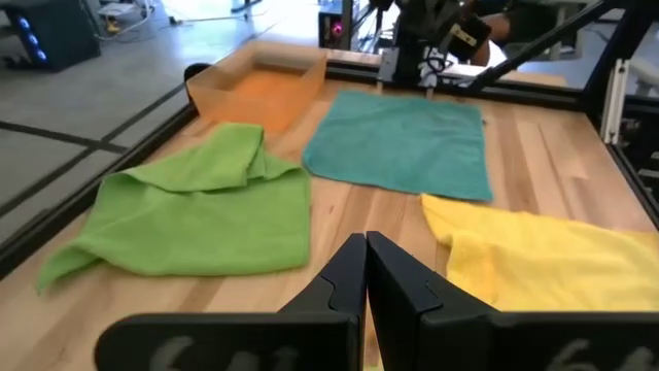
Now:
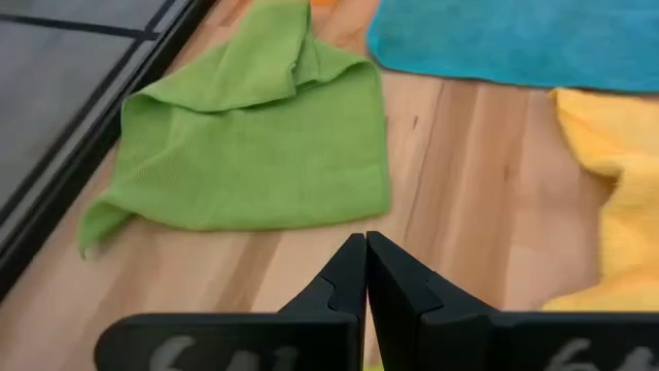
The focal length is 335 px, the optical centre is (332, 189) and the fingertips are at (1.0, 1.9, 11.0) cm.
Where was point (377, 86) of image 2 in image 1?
[307, 184]
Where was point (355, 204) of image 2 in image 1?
[284, 259]
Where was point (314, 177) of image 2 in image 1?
[254, 240]
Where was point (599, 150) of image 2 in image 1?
[447, 230]
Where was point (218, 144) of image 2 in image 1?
[180, 214]
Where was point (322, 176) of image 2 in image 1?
[260, 240]
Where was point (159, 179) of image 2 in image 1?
[127, 234]
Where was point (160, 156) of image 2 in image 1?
[131, 217]
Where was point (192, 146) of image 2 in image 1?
[158, 213]
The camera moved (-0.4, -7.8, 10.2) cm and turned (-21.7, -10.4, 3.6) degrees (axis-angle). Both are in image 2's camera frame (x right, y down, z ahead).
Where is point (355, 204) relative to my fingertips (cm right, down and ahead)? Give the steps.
In image 1: (284, 259)
Lens distortion: small
Without the rotation = (284, 259) rotated by (21.7, 10.4, -3.6) degrees = (346, 131)
Shift in y = 131 - 204 = -73 px
Pixels from centre = 131 - 189 = -58 px
Depth = (focal length × move down - pixels from centre × move ahead) / shift = (335 × (-7.8) - (-58) × 10.2) / (-73) = (-2613 - (-591.6)) / (-73) = -2021.4 / (-73) = 27.7 cm
Right of the camera = (x - centre x) × depth / focal length = (355 - 332) × 27.7 / 335 = 1.9 cm
Down from the camera = (y - centre y) × depth / focal length = (204 - 189) × 27.7 / 335 = 1.2 cm
Offset = (right, down, depth) - fingertips = (1.9, 1.2, 27.7) - (1.0, 1.9, 11.0) = (0.9, -0.7, 16.7) cm
Is that point where the fingertips would close? no
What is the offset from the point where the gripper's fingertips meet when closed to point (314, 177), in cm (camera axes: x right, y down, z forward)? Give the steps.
In image 1: (254, 240)
Lens distortion: small
Without the rotation = (254, 240) rotated by (21.7, 10.4, -3.6) degrees = (316, 114)
Shift in y = 114 - 177 = -63 px
Pixels from centre = 114 - 189 = -75 px
Depth = (focal length × move down - pixels from centre × move ahead) / shift = (335 × (-7.8) - (-75) × 10.2) / (-63) = (-2613 - (-765)) / (-63) = -1848 / (-63) = 29.3 cm
Right of the camera = (x - centre x) × depth / focal length = (314 - 332) × 29.3 / 335 = -1.6 cm
Down from the camera = (y - centre y) × depth / focal length = (177 - 189) × 29.3 / 335 = -1.0 cm
Offset = (right, down, depth) - fingertips = (-1.6, -1.0, 29.3) - (1.0, 1.9, 11.0) = (-2.6, -2.9, 18.3) cm
Is that point where the fingertips would close? no
